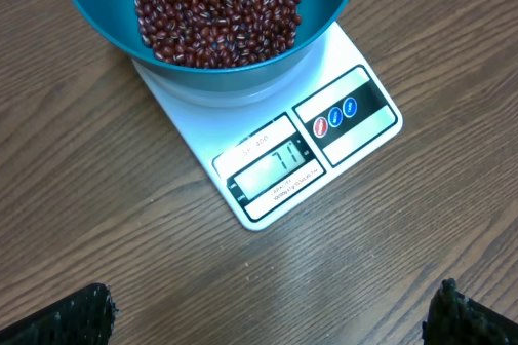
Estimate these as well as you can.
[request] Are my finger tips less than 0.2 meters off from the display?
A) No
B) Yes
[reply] B
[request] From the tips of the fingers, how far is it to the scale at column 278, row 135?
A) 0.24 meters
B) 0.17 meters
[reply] B
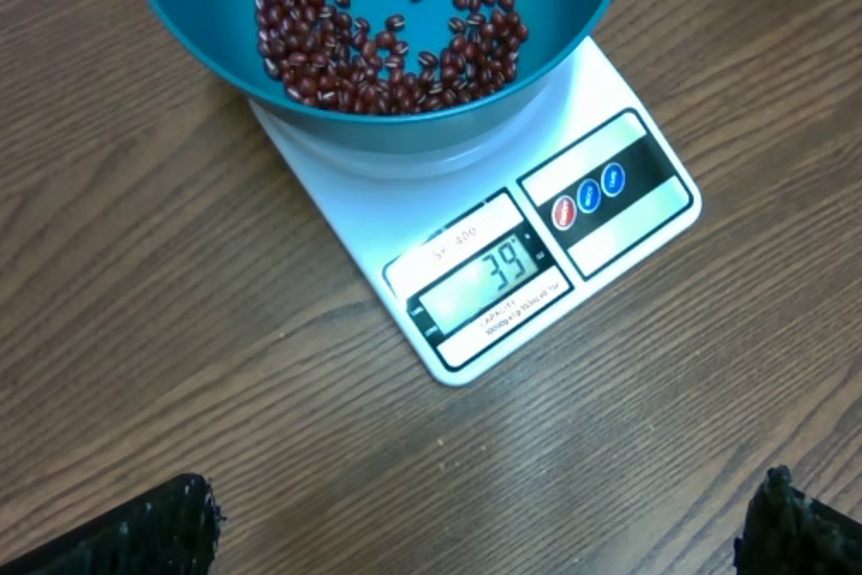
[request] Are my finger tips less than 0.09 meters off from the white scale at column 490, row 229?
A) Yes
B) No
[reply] B
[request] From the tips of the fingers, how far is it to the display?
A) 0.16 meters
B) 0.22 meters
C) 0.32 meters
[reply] A
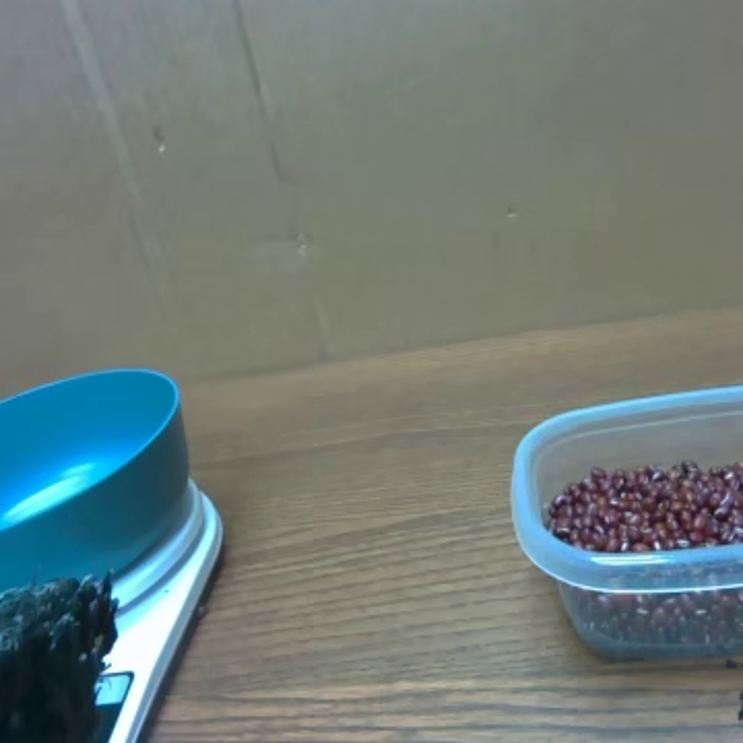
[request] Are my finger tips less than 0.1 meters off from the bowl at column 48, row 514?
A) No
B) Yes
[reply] A
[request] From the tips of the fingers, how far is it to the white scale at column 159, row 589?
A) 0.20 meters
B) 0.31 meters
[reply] B
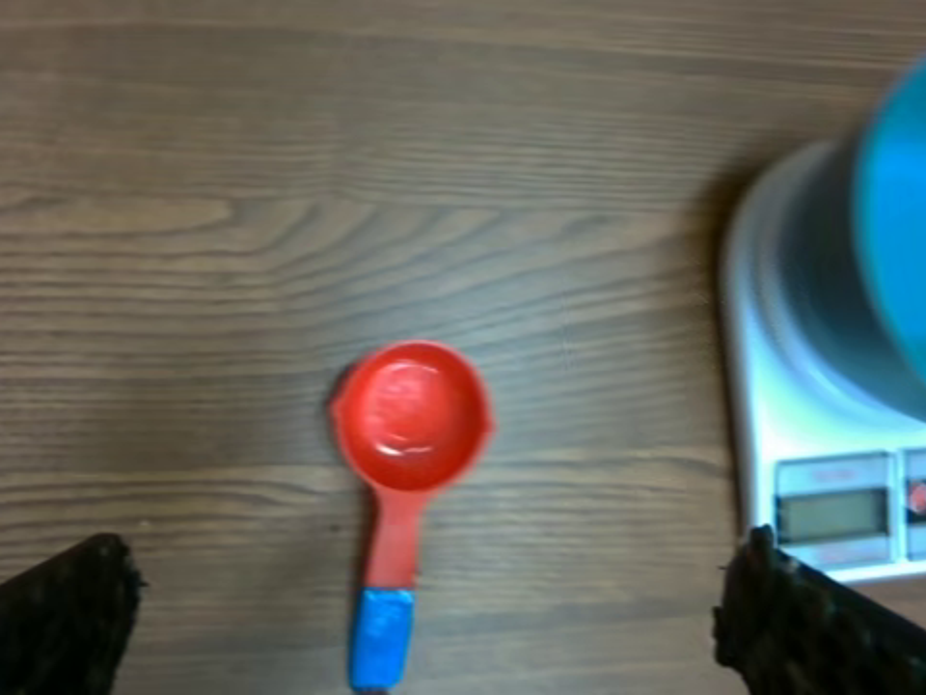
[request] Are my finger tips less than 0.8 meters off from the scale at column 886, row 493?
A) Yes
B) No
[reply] A
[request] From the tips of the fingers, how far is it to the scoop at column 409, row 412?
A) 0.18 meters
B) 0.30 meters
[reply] A
